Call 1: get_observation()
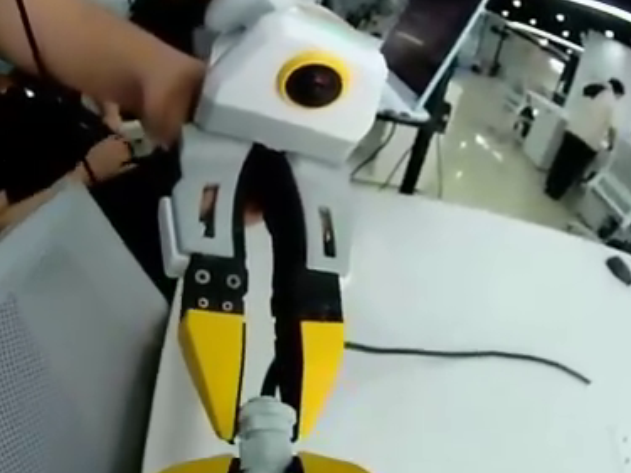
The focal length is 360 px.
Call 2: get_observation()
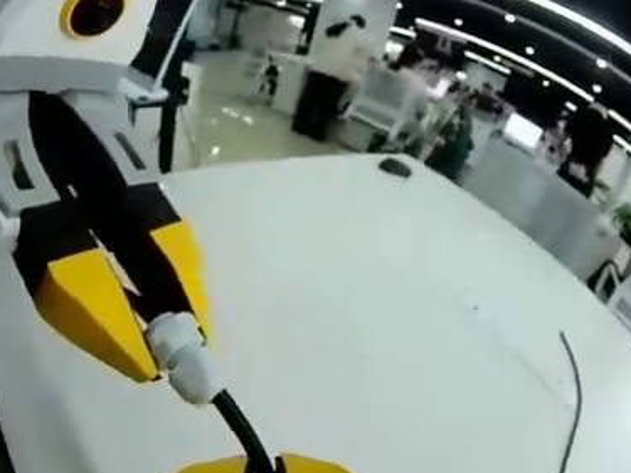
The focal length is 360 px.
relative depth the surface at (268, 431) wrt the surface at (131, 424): 3.7 centimeters
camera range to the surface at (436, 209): 83.7 centimeters
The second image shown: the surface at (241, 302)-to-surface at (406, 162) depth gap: 74.7 centimeters
